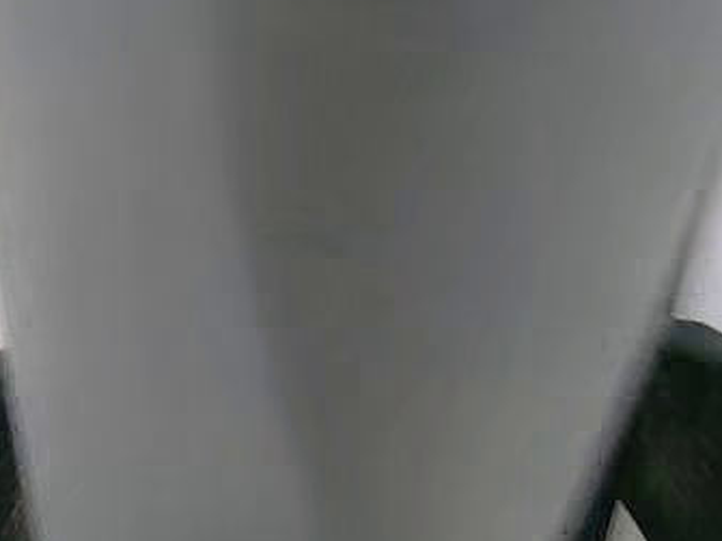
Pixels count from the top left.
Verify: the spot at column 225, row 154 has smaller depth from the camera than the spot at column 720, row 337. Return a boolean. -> true
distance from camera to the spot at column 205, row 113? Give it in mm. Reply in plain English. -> Close to 51 millimetres.
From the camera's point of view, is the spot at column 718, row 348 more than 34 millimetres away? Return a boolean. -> true
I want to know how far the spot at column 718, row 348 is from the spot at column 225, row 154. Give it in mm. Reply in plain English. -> 53 millimetres
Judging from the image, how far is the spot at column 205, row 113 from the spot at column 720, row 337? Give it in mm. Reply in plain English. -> About 57 millimetres, straight-line.
